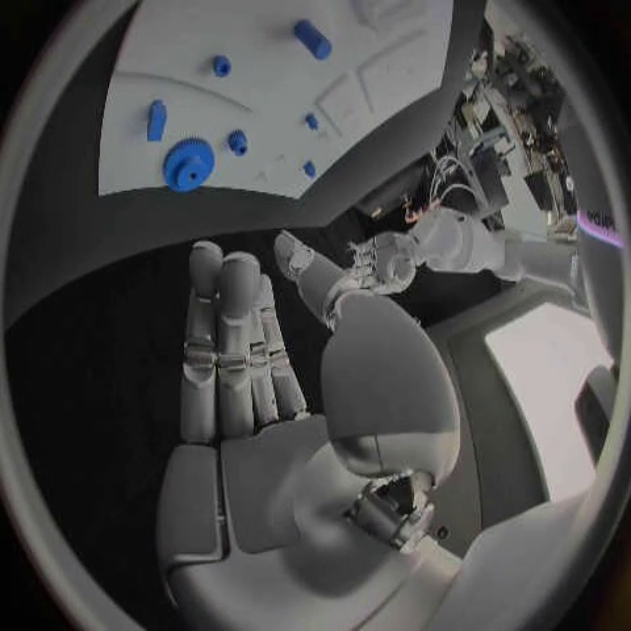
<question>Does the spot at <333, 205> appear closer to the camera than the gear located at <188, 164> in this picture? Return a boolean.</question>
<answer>False</answer>
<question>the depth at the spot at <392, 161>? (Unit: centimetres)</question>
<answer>45.2 cm</answer>
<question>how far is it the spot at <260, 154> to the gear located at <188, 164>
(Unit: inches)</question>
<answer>4.4 in</answer>
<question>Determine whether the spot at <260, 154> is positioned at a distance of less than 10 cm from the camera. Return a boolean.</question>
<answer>False</answer>
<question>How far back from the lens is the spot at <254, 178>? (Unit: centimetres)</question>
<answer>24.8 cm</answer>
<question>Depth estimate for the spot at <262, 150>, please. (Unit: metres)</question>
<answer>0.204 m</answer>
